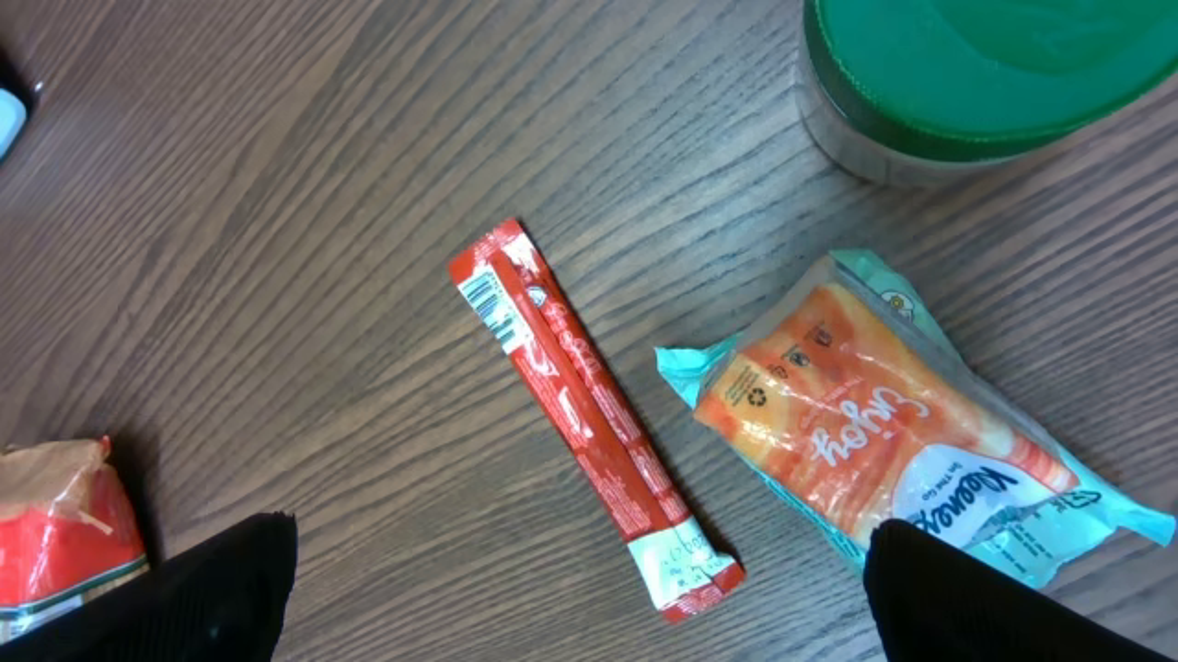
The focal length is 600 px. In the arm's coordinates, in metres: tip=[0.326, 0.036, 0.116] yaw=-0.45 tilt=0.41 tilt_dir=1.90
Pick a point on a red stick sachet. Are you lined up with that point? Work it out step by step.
Red stick sachet: pixel (580, 414)
Spot straight below the gripper: (678, 392)
Gap right in the picture ≈ -0.036 m
Gap up in the picture ≈ -0.014 m
Picture right, in the arm's axes = (cos(yaw), sin(yaw)) = (cos(-0.45), sin(-0.45)) = (0.900, -0.435)
Picture up, in the arm's axes = (-sin(yaw), cos(yaw)) = (0.435, 0.900)
Move = gap right × picture right + gap up × picture up = -0.036 × (0.900, -0.435) + (-0.014) × (0.435, 0.900) = (-0.038, 0.003) m
Target = tip + move = (0.326, 0.036) + (-0.038, 0.003) = (0.288, 0.039) m
Length of the move = √((-0.038)² + 0.003²) = 0.038 m
Lined up (within 0.02 m)? 0.038 ≥ 0.02, so no
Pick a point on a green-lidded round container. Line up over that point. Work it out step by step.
Green-lidded round container: pixel (983, 74)
Spot straight below the gripper: (678, 392)
Gap right in the picture ≈ 0.061 m
Gap up in the picture ≈ 0.077 m
Picture right, in the arm's axes = (cos(yaw), sin(yaw)) = (cos(-0.45), sin(-0.45)) = (0.900, -0.435)
Picture up, in the arm's axes = (-sin(yaw), cos(yaw)) = (0.435, 0.900)
Move = gap right × picture right + gap up × picture up = 0.061 × (0.900, -0.435) + 0.077 × (0.435, 0.900) = (0.088, 0.043) m
Target = tip + move = (0.326, 0.036) + (0.088, 0.043) = (0.414, 0.079) m
Length of the move = √(0.088² + 0.043²) = 0.098 m
Already lined up (within 0.02 m)? 0.098 ≥ 0.02, so no
